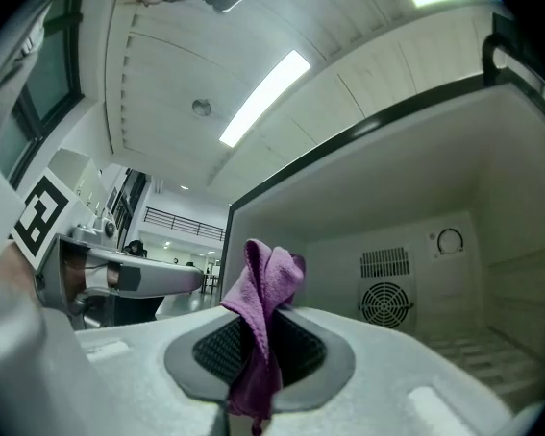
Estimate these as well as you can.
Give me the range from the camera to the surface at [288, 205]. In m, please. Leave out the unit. 0.203
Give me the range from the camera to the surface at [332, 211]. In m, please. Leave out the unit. 0.210
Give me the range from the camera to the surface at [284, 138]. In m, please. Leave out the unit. 1.888
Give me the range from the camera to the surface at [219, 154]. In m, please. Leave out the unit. 2.152
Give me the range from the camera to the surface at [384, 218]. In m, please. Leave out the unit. 0.212
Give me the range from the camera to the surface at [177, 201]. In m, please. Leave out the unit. 4.094
